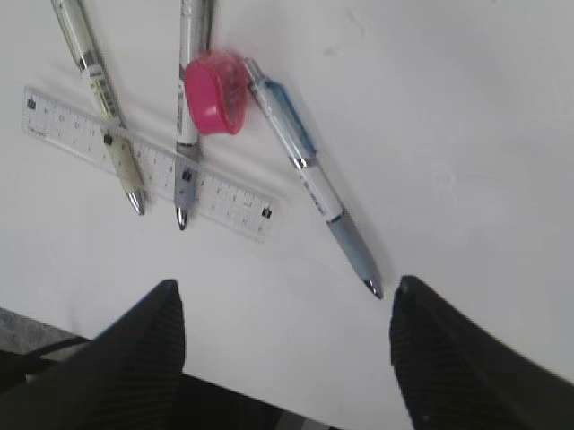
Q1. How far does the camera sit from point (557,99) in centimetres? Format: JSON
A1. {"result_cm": 20.2}

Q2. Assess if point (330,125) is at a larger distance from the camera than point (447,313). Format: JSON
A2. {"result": true}

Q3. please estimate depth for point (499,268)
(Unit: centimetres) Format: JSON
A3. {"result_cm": 23.6}

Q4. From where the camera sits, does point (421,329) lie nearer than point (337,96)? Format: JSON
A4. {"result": true}

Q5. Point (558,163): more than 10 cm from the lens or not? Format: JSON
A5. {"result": true}

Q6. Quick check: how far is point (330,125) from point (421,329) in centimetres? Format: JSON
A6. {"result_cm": 15.1}

